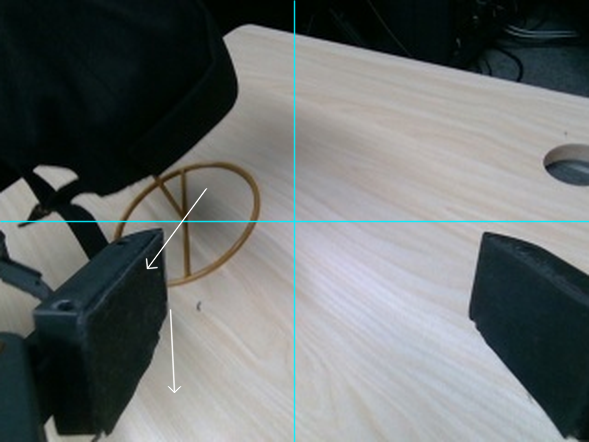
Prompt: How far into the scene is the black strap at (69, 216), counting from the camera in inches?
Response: 10.7 in

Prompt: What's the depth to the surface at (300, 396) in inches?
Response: 10.7 in

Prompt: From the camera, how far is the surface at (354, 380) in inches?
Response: 10.6 in

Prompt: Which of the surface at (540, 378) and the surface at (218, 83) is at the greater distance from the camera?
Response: The surface at (218, 83)

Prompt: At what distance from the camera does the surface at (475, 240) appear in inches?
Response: 12.4 in

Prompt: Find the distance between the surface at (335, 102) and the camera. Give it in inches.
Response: 18.6 in

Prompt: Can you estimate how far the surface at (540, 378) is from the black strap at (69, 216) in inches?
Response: 11.1 in

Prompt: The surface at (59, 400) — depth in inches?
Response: 2.5 in

